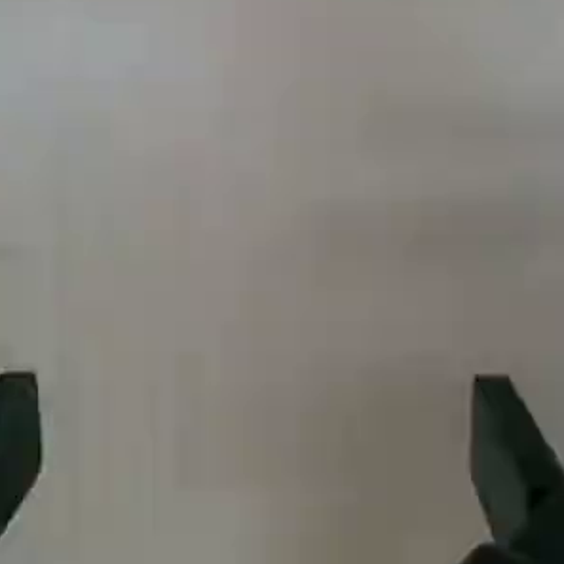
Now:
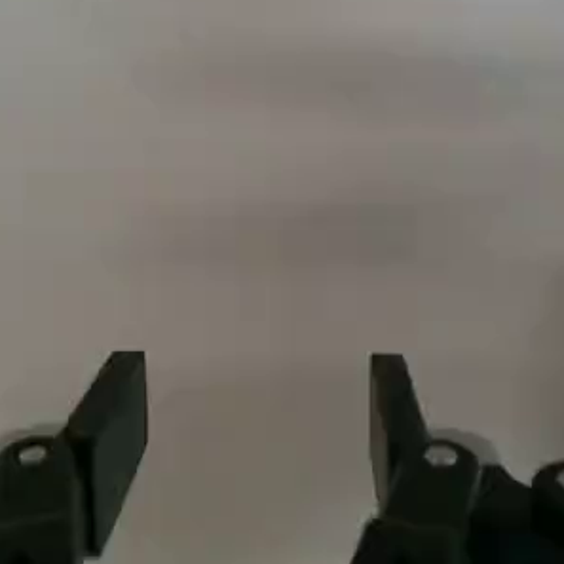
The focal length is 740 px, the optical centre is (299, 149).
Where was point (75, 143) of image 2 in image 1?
[283, 224]
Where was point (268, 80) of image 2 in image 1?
[396, 175]
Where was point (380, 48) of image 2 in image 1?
[466, 147]
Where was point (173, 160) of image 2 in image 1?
[342, 230]
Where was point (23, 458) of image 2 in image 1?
on the gripper
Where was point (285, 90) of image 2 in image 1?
[407, 180]
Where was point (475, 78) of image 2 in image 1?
[533, 159]
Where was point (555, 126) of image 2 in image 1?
out of view
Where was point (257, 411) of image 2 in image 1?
[411, 392]
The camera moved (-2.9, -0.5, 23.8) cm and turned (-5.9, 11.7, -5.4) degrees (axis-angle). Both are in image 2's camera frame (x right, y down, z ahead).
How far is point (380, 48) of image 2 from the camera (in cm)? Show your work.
Match in image 1: (466, 147)
Lens distortion: small
Without the rotation = (466, 147) rotated by (5.9, -11.7, 5.4) degrees = (316, 80)
Shift in x = 316 - 380 = -64 px
Pixels from centre = 316 - 299 = 17 px
Depth = (focal length * move right - pixels from centre * move ahead) / shift = (740 * (-2.9) - 17 * 23.8) / (-64) = (-2146 - 404.6) / (-64) = -2550.6 / (-64) = 39.9 cm
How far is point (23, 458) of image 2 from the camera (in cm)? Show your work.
Match in image 1: it moves with the camera, so can't triangulate
Estimated depth: about 10.5 cm
